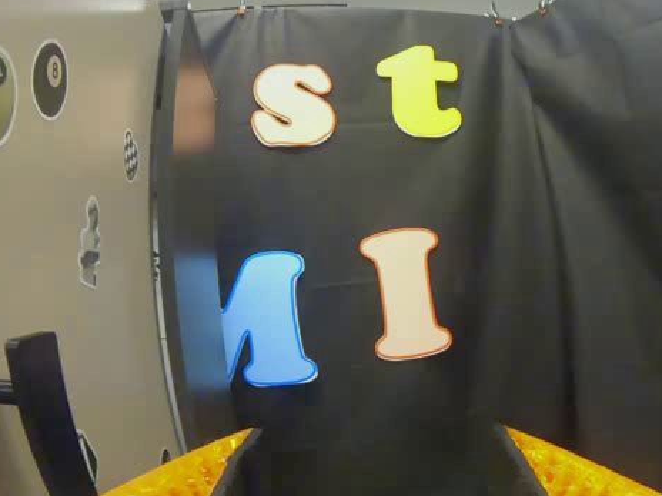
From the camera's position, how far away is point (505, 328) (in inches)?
36.52

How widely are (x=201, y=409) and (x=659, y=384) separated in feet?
2.499

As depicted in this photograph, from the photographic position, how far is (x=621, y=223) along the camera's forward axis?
768 mm

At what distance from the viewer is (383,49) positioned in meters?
1.060

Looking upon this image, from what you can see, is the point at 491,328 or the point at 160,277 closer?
the point at 160,277

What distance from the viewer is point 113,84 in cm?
30.8

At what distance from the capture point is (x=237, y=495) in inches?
4.35

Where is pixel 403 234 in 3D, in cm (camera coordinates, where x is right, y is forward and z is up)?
(15.4, 97.3, 3.3)

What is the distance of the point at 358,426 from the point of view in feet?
2.955

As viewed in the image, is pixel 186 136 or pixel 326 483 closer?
pixel 186 136

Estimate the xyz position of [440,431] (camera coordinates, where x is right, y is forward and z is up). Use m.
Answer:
(0.232, 0.914, -0.460)

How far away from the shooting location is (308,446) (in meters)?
0.880

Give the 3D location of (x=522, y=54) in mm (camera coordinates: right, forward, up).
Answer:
(487, 1016, 574)

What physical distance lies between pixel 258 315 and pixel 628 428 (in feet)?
2.545

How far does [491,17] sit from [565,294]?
896 mm

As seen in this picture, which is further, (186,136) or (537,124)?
(537,124)

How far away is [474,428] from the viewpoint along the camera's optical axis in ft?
3.017

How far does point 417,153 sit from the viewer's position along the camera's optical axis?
1.011m

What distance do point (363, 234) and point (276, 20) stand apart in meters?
0.660

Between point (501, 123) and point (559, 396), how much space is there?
2.378 ft

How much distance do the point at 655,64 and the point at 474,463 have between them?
3.494ft
